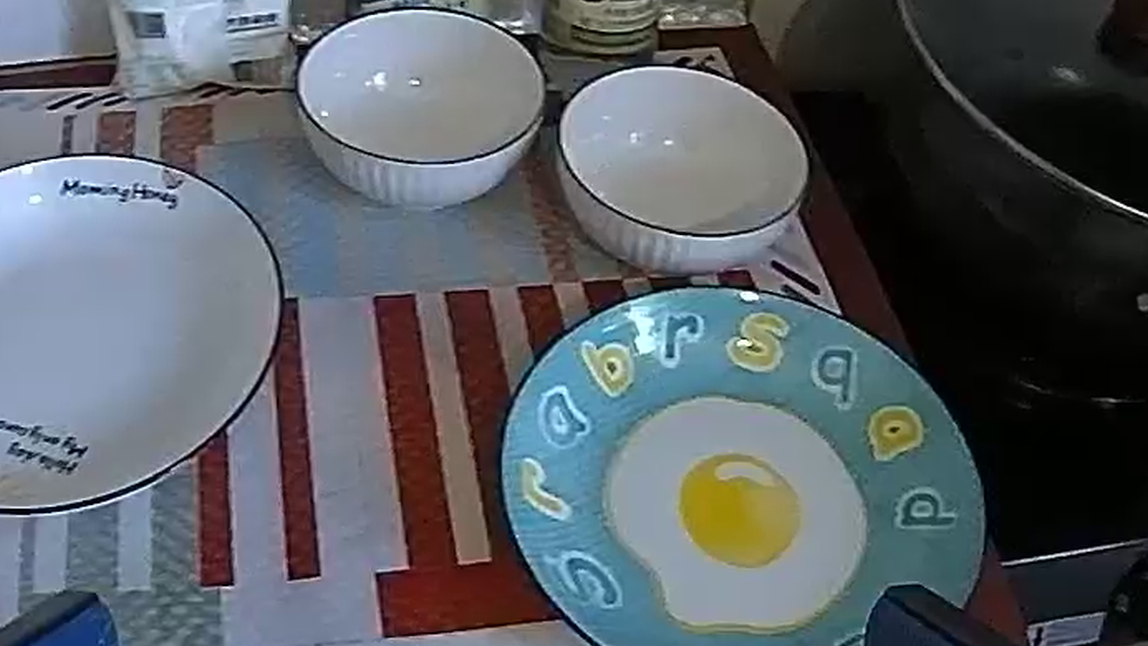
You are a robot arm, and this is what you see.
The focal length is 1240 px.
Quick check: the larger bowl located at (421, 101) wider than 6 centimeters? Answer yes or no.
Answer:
Yes
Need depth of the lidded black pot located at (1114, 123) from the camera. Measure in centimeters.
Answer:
51.4 centimeters
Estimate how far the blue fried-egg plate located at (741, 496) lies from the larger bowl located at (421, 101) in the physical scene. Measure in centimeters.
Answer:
25.5 centimeters
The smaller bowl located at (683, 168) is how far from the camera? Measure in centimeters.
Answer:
59.5 centimeters
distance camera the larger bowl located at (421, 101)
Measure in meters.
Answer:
0.613 meters
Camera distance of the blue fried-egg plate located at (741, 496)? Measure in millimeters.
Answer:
498 millimeters
